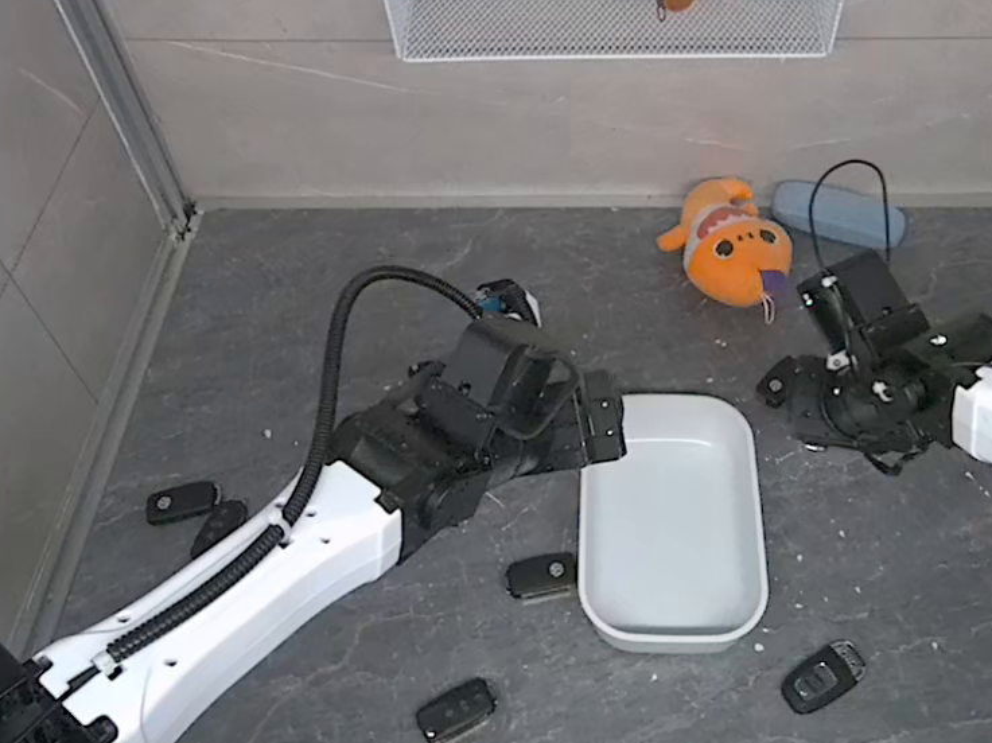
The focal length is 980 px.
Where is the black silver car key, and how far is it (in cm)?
(810, 684), 84.5 cm
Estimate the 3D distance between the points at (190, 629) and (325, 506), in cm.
9.3
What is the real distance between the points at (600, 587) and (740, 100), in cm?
58.6
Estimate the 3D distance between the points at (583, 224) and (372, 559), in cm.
72.0
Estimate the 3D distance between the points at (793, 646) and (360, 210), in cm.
72.0
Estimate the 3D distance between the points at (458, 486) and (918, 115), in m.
0.832
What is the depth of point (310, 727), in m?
0.840
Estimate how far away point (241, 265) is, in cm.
118.5
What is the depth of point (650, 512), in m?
0.956
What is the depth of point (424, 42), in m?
0.977
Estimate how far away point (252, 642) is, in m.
0.482
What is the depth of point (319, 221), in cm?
122.5
